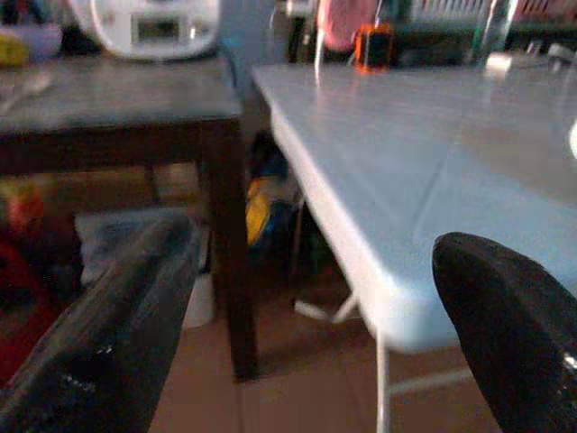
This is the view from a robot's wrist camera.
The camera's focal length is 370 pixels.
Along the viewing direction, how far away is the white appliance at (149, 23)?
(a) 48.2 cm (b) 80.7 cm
b

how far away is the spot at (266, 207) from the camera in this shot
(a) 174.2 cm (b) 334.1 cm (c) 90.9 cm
c

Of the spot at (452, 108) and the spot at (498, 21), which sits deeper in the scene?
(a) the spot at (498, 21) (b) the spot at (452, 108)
a

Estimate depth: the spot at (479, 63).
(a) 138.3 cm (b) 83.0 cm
b

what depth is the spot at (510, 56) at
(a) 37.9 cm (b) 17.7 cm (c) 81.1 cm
c

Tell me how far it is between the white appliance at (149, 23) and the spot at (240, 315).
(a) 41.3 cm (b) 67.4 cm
b

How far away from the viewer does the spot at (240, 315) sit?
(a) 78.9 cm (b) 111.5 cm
a

